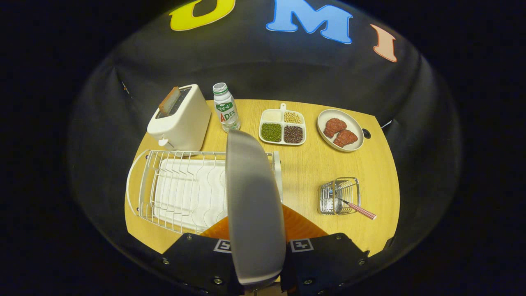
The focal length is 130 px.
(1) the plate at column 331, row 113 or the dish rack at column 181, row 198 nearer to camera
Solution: The dish rack
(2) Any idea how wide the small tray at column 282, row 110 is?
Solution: 16.5 cm
